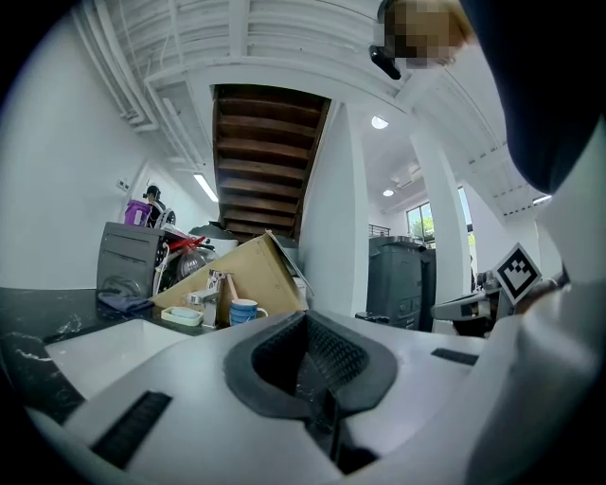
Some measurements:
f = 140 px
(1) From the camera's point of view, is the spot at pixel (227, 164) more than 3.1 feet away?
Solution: Yes.
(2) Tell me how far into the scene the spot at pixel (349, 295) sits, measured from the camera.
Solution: Roughly 2.5 feet.
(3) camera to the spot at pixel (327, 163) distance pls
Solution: Roughly 4.9 feet.
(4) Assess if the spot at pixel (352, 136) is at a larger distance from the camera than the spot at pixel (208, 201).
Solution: No.
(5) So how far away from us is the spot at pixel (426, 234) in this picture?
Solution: Roughly 13.3 feet.
